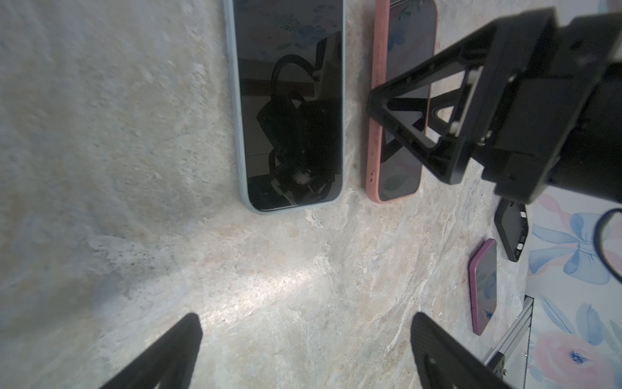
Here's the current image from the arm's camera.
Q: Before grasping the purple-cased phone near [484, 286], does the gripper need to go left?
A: No
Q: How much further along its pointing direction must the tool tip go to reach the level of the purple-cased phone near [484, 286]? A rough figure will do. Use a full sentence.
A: Moving straight along its axis, the tool tip reaches the level of the purple-cased phone near [484, 286] after 7 inches.
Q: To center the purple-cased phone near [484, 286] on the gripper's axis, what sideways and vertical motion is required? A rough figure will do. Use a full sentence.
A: In the gripper frame, pointing the fingers straight at the purple-cased phone near [484, 286] calls for a shift of 11 inches right and 7 inches down.
